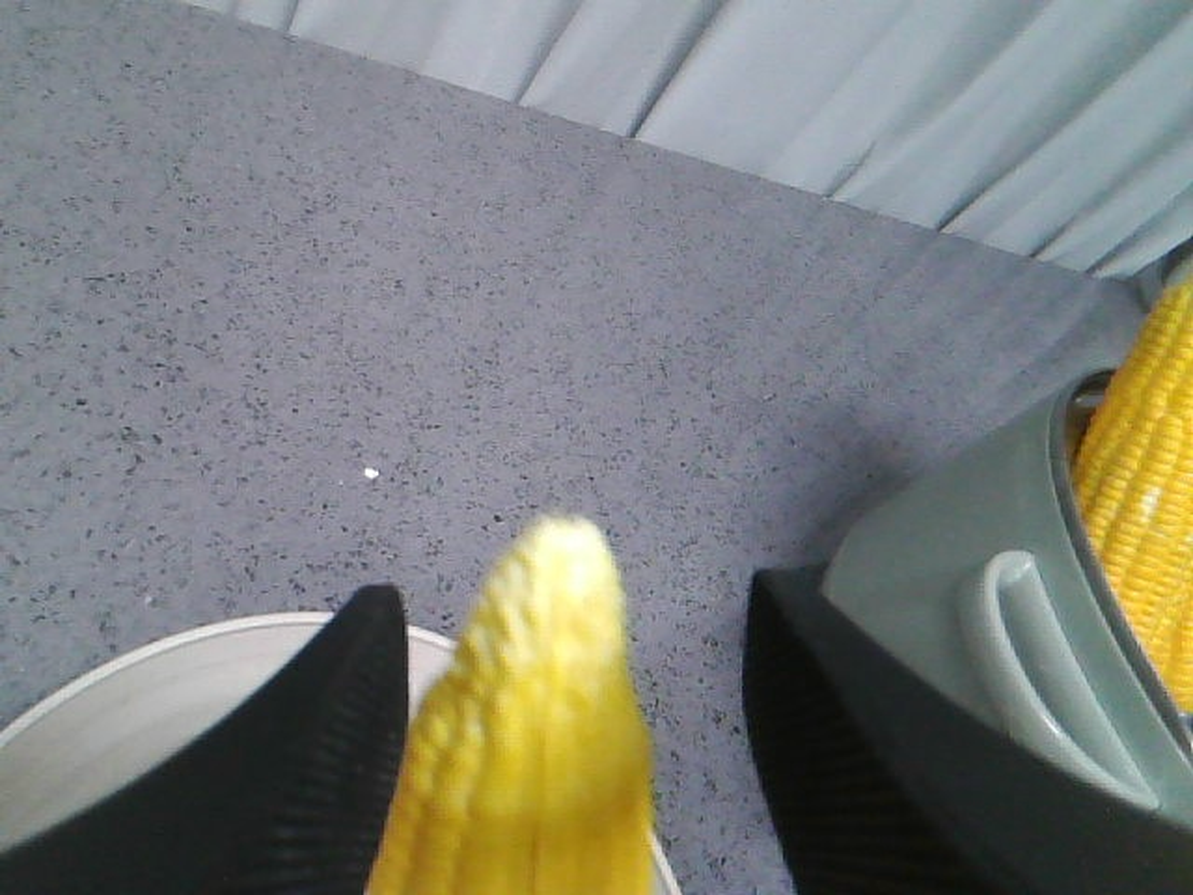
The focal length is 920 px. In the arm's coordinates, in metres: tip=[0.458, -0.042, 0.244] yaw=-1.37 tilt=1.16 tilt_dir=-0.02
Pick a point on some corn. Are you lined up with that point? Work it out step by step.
Corn: at (524, 782)
Spot straight below the gripper: (575, 639)
Offset right in the image ≈ -0.009 m
Offset up in the image ≈ -0.022 m
Image right, in the arm's axes = (cos(yaw), sin(yaw)) = (cos(-1.37), sin(-1.37)) = (0.199, -0.980)
Image up, in the arm's axes = (-sin(yaw), cos(yaw)) = (0.980, 0.199)
Move = offset right × image right + offset up × image up = -0.009 × (0.199, -0.980) + (-0.022) × (0.980, 0.199) = (-0.023, 0.004) m
New position = tip + move = (0.458, -0.042) + (-0.023, 0.004) = (0.435, -0.038) m
Length of the move = √((-0.023)² + 0.004²) = 0.023 m
Lined up (within 0.02 m)? 0.023 ≥ 0.02, so no
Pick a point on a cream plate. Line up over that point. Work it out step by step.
Cream plate: at (135, 709)
Spot straight below the gripper: (575, 639)
Offset right in the image ≈ -0.042 m
Offset up in the image ≈ 0.039 m, ignoring height (the point only appears below the landing spot because of the viewpoint)
Image right, in the arm's axes = (cos(yaw), sin(yaw)) = (cos(-1.37), sin(-1.37)) = (0.199, -0.980)
Image up, in the arm's axes = (-sin(yaw), cos(yaw)) = (0.980, 0.199)
Move = offset right × image right + offset up × image up = -0.042 × (0.199, -0.980) + 0.039 × (0.980, 0.199) = (0.030, 0.049) m
New position = tip + move = (0.458, -0.042) + (0.030, 0.049) = (0.488, 0.007) m
Length of the move = √(0.030² + 0.049²) = 0.057 m
Already lined up (within 0.02 m)? 0.057 ≥ 0.02, so no
